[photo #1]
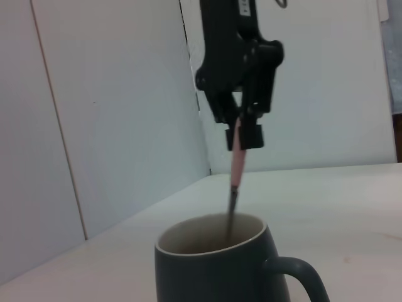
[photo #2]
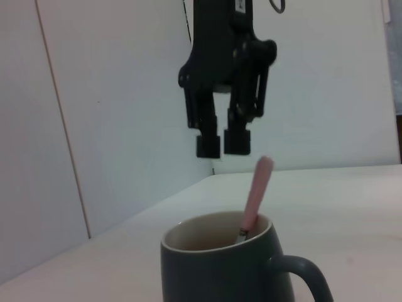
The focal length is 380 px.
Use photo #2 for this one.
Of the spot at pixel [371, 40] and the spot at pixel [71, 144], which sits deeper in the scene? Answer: the spot at pixel [371, 40]
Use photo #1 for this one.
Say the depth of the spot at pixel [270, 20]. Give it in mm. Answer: 809 mm
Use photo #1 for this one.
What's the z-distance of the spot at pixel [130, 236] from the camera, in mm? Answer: 609 mm
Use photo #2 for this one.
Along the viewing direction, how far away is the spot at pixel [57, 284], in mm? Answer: 472 mm
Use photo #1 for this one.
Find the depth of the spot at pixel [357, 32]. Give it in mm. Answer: 729 mm
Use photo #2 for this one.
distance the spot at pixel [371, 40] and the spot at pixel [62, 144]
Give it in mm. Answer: 586 mm
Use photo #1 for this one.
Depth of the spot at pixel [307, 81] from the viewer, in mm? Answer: 798 mm
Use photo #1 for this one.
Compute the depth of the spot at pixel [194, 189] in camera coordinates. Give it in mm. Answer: 851 mm
